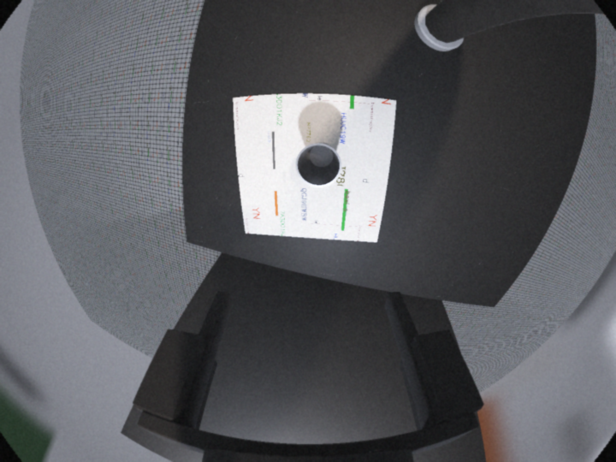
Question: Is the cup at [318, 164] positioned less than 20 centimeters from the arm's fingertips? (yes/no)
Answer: No.

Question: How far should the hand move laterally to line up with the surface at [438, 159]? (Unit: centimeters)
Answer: Looks like 24.5 centimeters to the right.

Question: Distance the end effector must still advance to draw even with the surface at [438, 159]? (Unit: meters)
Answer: About 0.311 meters along the axis.

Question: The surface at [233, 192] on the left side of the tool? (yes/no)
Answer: Yes.

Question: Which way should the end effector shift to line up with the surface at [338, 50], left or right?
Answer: Confirmed: right.

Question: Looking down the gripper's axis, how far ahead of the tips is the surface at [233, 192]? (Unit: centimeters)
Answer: Something like 36.0 centimeters.

